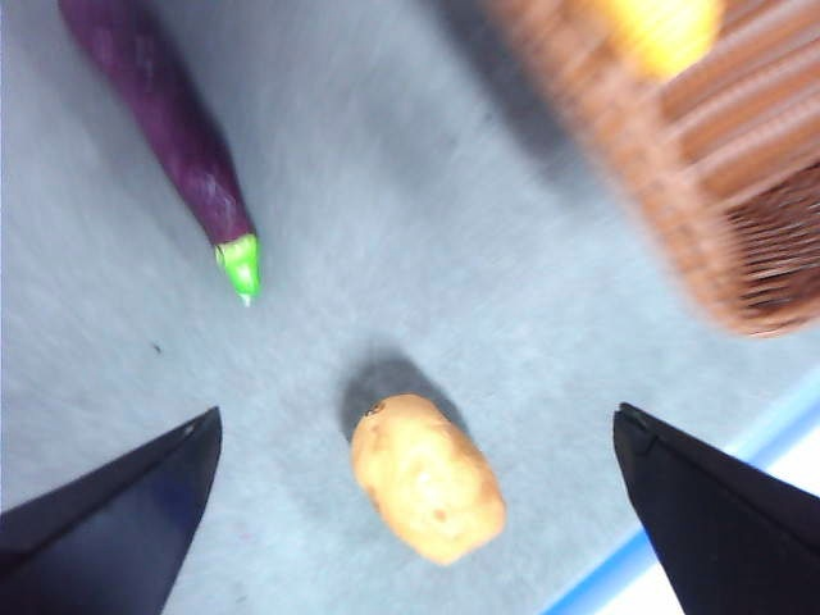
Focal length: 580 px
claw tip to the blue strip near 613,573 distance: 283 millimeters
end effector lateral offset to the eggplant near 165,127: 117 millimeters to the left
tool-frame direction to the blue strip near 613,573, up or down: down
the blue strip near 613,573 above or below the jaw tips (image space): below
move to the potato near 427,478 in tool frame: 4 millimeters to the right, 98 millimeters down, 112 millimeters forward
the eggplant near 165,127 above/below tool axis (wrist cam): 55 millimeters up
